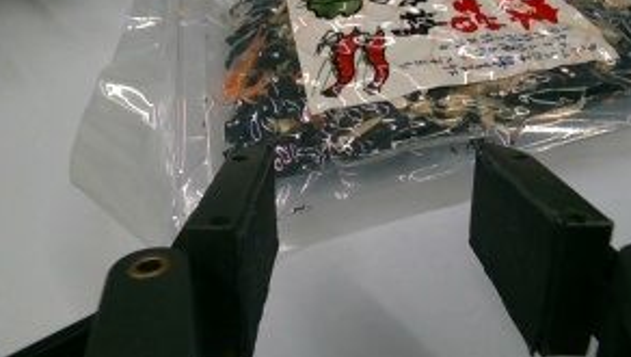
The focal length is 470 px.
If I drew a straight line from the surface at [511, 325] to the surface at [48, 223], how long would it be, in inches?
Approx. 6.0 in
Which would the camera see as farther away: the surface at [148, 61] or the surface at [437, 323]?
The surface at [148, 61]
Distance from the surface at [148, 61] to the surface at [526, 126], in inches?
Approx. 6.6 in
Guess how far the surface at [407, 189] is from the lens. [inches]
Approx. 6.4 in
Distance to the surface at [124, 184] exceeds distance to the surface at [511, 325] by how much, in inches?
Approx. 1.7 in
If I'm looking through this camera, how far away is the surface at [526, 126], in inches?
Approx. 6.1 in
